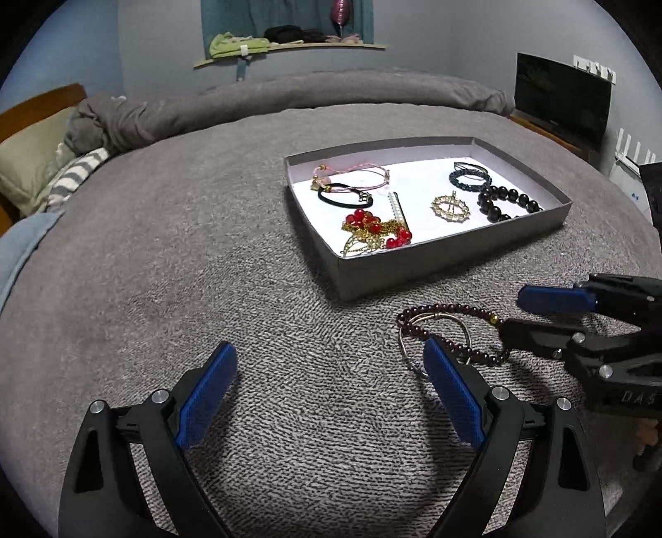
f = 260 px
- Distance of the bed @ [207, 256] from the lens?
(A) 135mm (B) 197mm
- B
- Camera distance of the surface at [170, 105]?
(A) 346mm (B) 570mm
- B
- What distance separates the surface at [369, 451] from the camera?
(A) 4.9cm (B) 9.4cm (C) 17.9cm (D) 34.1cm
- B
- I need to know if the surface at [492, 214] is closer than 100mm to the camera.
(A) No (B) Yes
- A
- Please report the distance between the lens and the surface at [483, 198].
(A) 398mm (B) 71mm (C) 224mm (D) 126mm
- C
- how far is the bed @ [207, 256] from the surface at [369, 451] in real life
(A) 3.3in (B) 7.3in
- B
